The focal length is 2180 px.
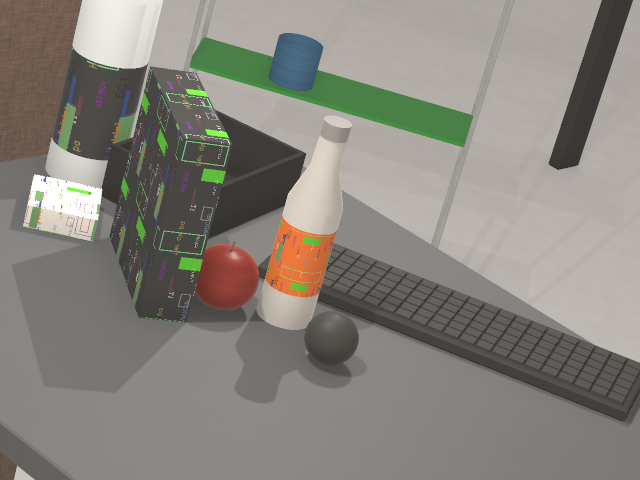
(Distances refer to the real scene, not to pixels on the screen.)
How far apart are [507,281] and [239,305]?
8.552 ft

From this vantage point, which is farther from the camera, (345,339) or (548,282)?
(548,282)

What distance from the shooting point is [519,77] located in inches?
241.78

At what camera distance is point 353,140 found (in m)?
5.385

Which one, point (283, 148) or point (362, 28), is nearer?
point (283, 148)

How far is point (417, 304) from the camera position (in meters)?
2.412

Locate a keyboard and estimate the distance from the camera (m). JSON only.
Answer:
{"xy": [479, 332], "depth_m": 2.388}

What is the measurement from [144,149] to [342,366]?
31.1 centimetres

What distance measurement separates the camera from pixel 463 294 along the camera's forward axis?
8.092ft

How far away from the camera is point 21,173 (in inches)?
98.30

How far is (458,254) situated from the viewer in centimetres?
492.2

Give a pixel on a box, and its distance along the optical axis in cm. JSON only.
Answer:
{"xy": [169, 194], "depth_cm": 219.4}

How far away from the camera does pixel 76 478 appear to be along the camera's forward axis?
194.6cm

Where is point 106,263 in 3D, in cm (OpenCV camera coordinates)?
(-23.0, 2.5, 234.6)

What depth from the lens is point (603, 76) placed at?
18.053 ft

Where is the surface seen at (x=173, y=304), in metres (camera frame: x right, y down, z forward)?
(-0.151, 0.067, 2.255)

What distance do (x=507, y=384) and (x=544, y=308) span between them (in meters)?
2.465

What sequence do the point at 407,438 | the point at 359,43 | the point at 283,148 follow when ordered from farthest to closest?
the point at 359,43
the point at 283,148
the point at 407,438

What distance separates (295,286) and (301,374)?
0.355 ft
